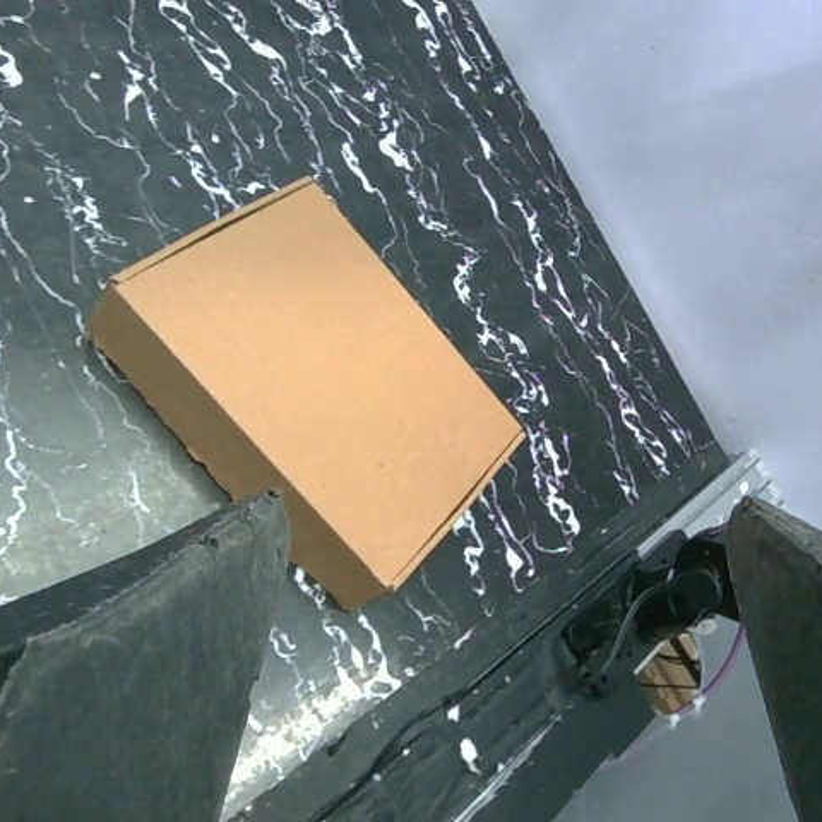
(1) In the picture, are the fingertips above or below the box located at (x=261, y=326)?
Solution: The fingertips appear below the box located at (x=261, y=326) in the picture.
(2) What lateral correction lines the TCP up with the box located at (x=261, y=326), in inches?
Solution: Should be 7 inches left.
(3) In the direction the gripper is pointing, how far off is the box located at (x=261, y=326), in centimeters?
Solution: Estimated 28 centimeters.
